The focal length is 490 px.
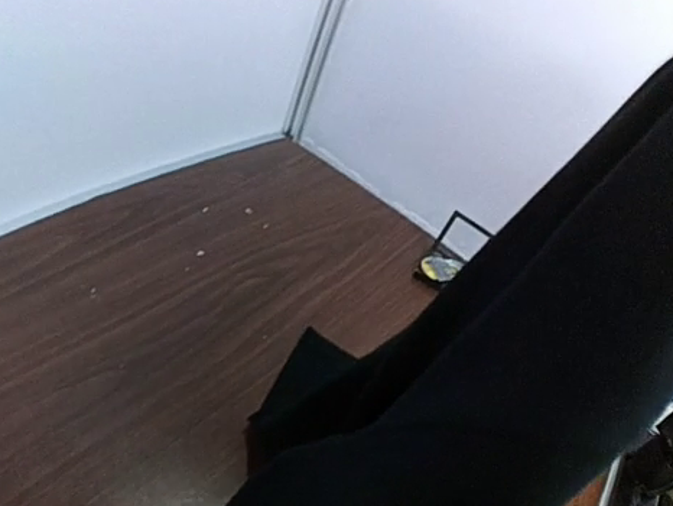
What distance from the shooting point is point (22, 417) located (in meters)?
0.334

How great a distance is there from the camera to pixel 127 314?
45.4cm

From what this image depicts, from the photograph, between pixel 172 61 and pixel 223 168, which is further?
pixel 223 168

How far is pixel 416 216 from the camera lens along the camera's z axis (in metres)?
0.789

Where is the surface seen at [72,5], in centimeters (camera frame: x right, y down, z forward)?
(-27.5, -27.0, 42.2)

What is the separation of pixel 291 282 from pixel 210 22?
1.201ft

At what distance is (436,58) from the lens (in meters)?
0.695

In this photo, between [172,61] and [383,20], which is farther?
[383,20]

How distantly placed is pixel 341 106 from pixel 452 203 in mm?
256

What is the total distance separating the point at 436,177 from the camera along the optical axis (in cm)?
76.7

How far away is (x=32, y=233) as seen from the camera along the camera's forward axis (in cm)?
49.2

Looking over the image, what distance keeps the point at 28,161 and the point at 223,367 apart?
0.338m

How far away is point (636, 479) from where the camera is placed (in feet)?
1.527

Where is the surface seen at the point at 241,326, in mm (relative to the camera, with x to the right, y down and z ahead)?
(-97, 74, 489)

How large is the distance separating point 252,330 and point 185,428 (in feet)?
0.441

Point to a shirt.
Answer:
[493,392]

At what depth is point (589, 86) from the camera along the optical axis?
576 mm

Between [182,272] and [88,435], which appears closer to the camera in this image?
[88,435]
